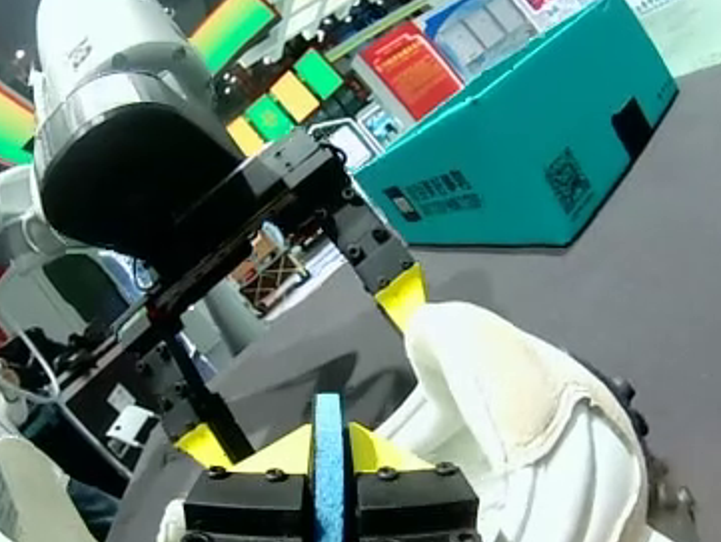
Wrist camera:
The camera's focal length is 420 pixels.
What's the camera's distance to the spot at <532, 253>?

35.2 centimeters

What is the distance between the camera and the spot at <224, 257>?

18.3 centimeters

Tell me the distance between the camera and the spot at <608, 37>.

32.7 centimeters

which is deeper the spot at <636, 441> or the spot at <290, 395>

The spot at <290, 395>

